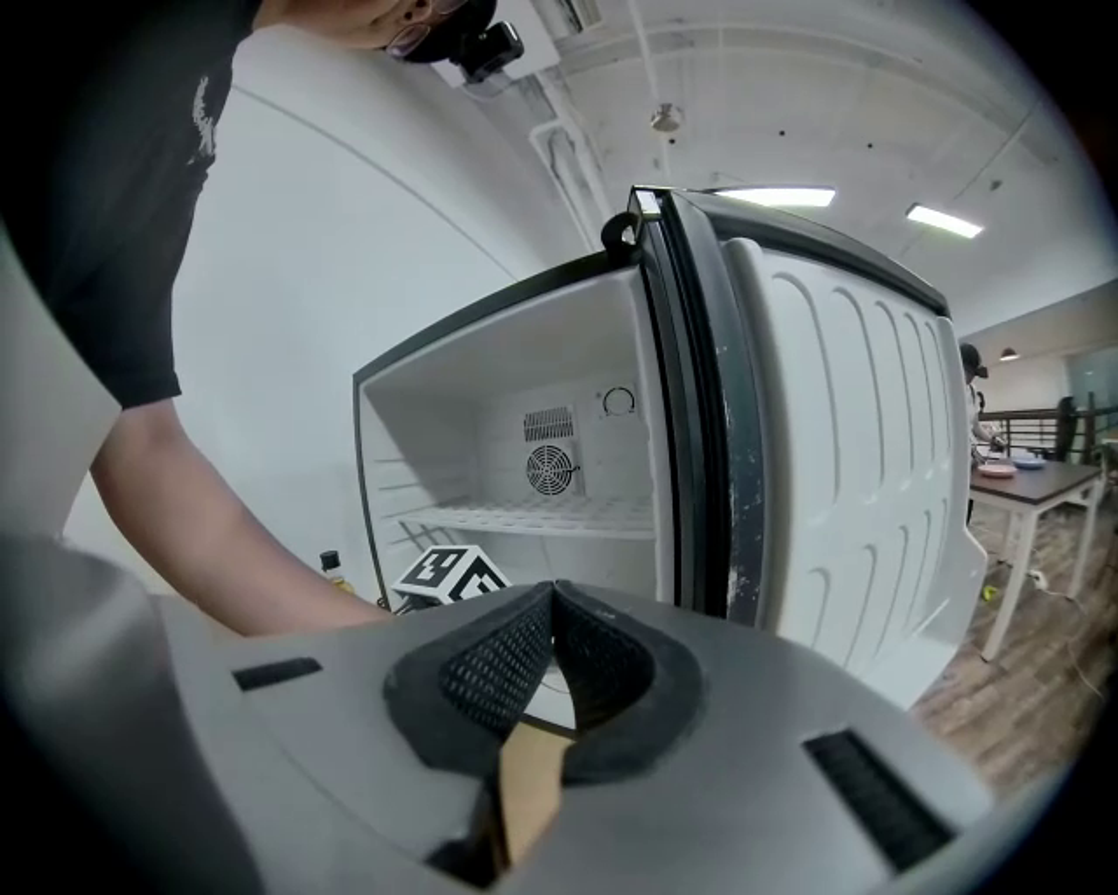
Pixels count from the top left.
Q1. How broad is the fan vent @ <552, 467>? Answer in a sentence.
A1. The real-world width of the fan vent @ <552, 467> is close to 7.3 cm.

Q2. Where along the depth axis is the fridge @ <717, 415>, counting from the camera? Answer in a sentence.
A2. The distance from the camera to the fridge @ <717, 415> comes out to 10.2 cm.

Q3. How far is the fridge @ <717, 415> located from the fan vent @ <552, 467>? Answer in a sentence.
A3. The direct distance between the fridge @ <717, 415> and the fan vent @ <552, 467> works out to 30.4 cm.

